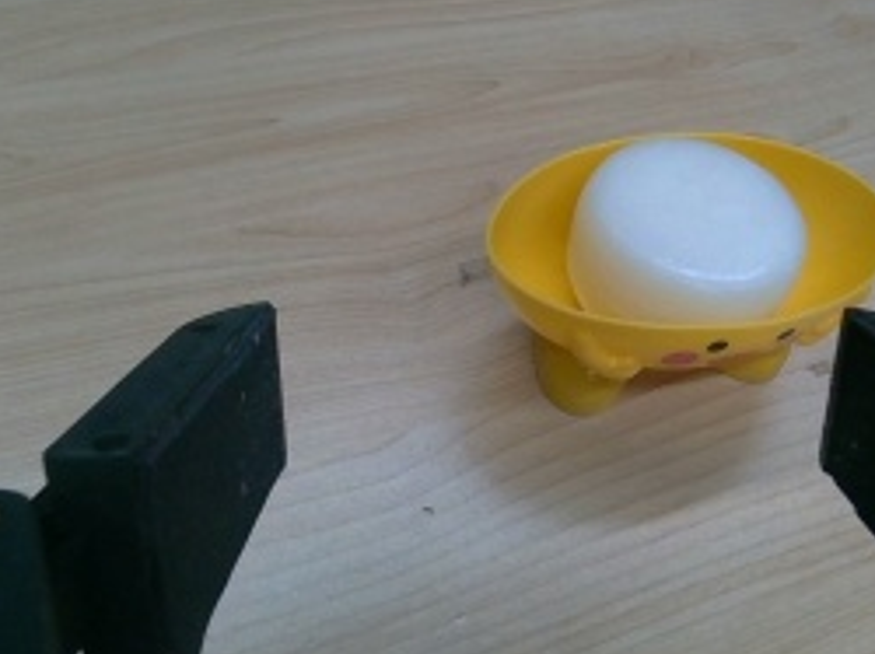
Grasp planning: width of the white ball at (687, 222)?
2.5 inches

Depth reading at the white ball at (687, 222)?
8.1 inches

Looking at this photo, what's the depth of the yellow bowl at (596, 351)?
8.1 inches

